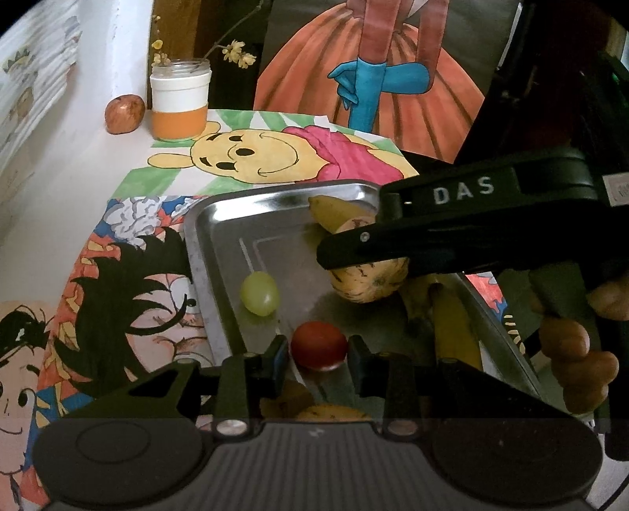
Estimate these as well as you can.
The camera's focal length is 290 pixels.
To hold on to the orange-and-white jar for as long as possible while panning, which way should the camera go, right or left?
left
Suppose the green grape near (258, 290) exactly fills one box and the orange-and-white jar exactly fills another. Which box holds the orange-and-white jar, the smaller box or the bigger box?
the bigger box
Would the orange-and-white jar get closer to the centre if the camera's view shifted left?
yes
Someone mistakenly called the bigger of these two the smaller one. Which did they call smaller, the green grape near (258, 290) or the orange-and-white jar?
the orange-and-white jar
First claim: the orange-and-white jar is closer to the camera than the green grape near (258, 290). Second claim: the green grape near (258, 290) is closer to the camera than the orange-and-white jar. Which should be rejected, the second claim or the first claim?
the first claim
